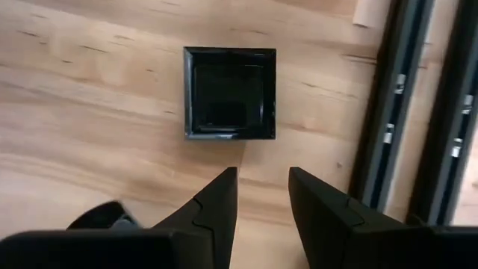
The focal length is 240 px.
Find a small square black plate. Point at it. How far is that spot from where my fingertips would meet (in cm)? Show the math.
Where the fingertips would meet: at (267, 175), depth ~ 10.9 cm
Small square black plate: at (229, 94), depth ~ 17.7 cm
Forward = object depth - fingertip depth = 17.7 - 10.9 = 6.8 cm
Right of the fingertips ~ -2.1 cm
Down from the fingertips ~ -4.8 cm
Distance = sqrt(forward**2 + right**2 + down**2) = sqrt(6.8**2 + (-2.1)**2 + (-4.8)**2) = 8.6 cm
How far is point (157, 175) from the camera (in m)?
0.177
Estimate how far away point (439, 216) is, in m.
0.185
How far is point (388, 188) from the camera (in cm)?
18.3
